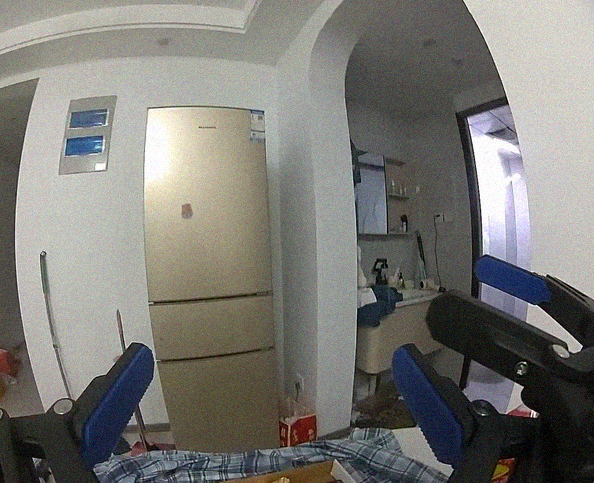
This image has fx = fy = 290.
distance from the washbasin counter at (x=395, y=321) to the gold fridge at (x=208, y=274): 1.07 m
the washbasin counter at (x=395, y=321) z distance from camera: 1.54 m
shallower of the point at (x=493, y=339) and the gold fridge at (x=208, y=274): The point at (x=493, y=339)
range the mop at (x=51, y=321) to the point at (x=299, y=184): 1.66 m
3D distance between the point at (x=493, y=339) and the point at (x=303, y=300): 1.49 m
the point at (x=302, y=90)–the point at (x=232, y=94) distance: 0.51 m
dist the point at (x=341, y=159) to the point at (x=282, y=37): 0.91 m
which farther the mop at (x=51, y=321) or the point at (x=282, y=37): The point at (x=282, y=37)
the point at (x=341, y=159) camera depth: 1.46 m
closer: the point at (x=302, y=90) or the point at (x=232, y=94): The point at (x=302, y=90)
